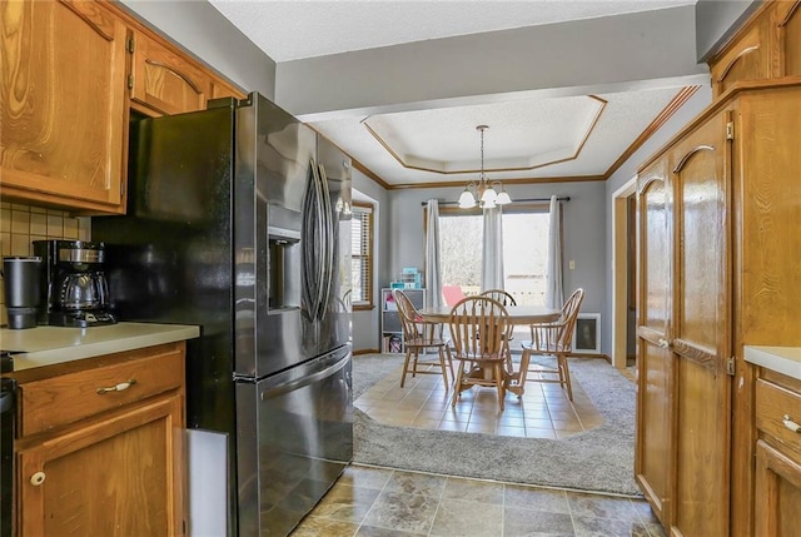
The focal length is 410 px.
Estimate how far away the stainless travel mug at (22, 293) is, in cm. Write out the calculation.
Endpoints: (20, 256), (20, 329)
Physical size ≈ 25.5 cm
Apparent size = 329 - 256 = 73 px
Distance from the camera = focal length × physical size / apparent size = 410 × 25.5 / 73 = 143.2 cm
